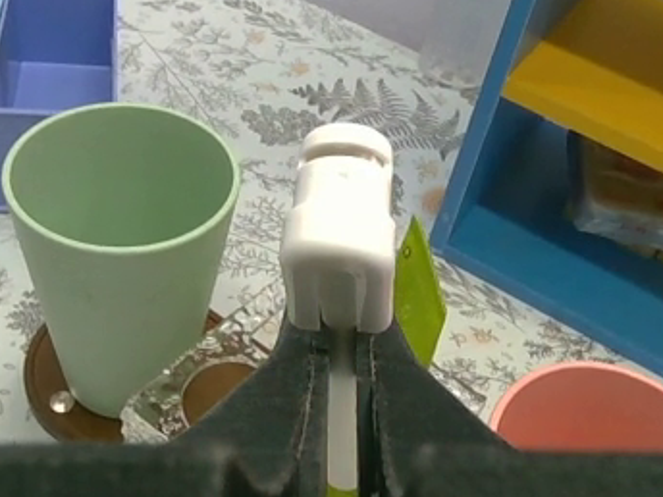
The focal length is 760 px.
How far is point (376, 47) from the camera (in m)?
0.703
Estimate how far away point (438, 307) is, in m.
0.243
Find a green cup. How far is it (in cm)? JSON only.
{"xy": [118, 189], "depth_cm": 33.6}
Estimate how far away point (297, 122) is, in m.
0.596
